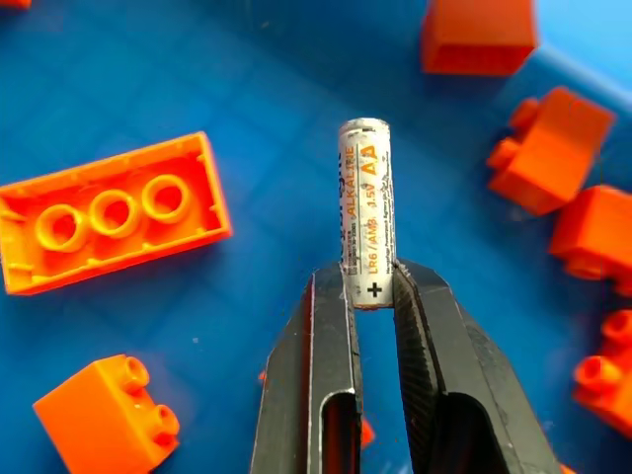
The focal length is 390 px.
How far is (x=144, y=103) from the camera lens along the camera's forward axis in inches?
4.94

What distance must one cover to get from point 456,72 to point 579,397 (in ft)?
0.35

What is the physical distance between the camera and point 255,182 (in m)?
0.12

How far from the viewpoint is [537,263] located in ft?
0.39

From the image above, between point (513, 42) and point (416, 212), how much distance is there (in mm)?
59

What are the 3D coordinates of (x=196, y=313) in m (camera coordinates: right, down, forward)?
(-0.033, 0.022, 0.112)

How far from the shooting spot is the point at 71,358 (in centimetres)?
10.9

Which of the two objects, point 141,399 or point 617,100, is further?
point 617,100

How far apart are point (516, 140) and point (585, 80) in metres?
0.03

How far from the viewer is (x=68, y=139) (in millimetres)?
122

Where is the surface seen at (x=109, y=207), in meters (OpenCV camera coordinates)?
(-0.057, -0.008, 0.109)

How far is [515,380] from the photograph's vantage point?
0.197ft

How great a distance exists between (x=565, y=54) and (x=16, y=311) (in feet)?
0.61

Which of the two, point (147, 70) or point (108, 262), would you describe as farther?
point (147, 70)

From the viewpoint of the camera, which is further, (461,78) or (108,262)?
(461,78)

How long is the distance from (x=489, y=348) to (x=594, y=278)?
7.7 cm

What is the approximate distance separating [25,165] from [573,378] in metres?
0.18

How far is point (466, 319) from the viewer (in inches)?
2.78

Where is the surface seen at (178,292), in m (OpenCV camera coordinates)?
(-0.039, 0.016, 0.113)

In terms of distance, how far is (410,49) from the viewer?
0.13 meters

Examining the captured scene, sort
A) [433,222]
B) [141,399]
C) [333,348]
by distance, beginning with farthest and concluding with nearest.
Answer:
[433,222] → [141,399] → [333,348]

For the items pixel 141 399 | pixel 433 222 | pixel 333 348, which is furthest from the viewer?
pixel 433 222

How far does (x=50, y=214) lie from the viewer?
4.19 inches
